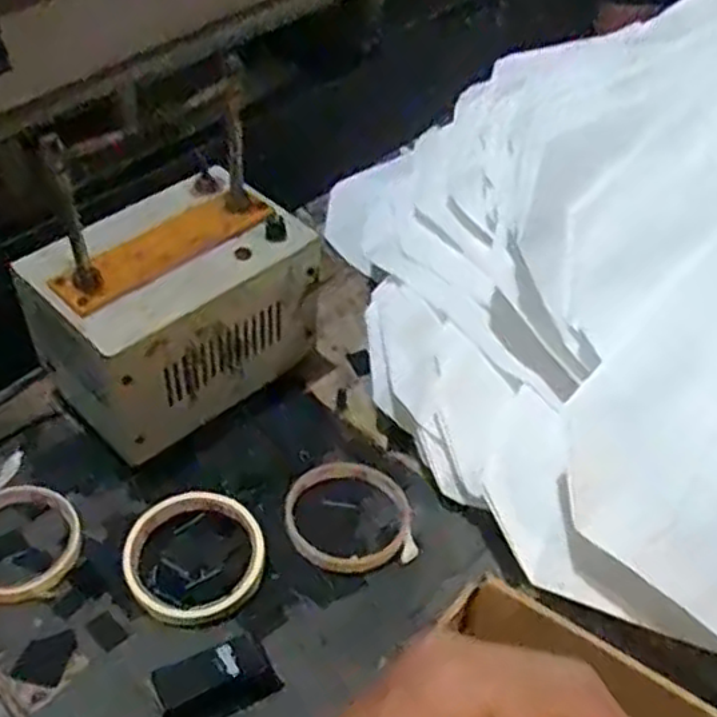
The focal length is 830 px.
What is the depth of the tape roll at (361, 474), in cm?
55.6
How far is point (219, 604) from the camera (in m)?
0.520
